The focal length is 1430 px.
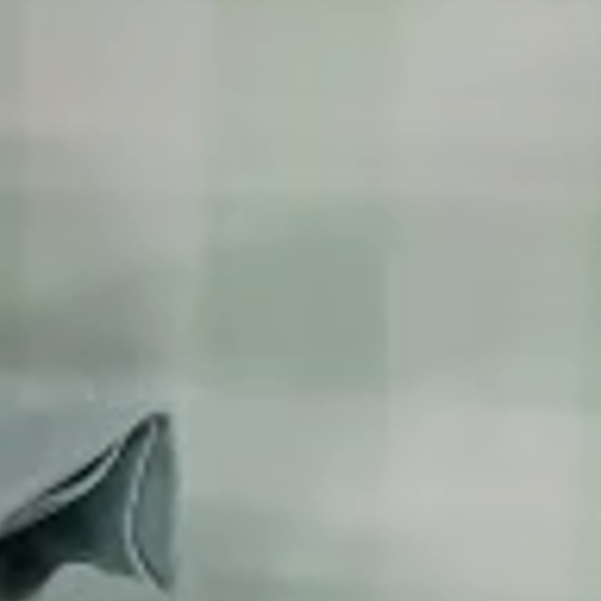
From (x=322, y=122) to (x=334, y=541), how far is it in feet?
0.281

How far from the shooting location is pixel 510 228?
28.4 centimetres

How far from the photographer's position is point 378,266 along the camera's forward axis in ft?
0.951

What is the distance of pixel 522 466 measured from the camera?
0.942 ft

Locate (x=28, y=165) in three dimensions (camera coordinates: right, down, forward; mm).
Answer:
(-57, -28, 303)

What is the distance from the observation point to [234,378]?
297mm

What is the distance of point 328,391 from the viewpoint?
0.294 metres

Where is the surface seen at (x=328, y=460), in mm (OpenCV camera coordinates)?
(6, 33, 295)

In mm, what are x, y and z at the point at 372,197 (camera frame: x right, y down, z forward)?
(14, -20, 289)

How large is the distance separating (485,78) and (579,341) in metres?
0.054

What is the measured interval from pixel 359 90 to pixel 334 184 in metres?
0.019

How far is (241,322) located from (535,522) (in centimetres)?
7.3

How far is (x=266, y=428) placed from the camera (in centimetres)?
29.7

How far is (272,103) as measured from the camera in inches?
11.50

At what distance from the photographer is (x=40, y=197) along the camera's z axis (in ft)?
0.994

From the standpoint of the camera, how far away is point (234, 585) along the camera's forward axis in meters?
0.301
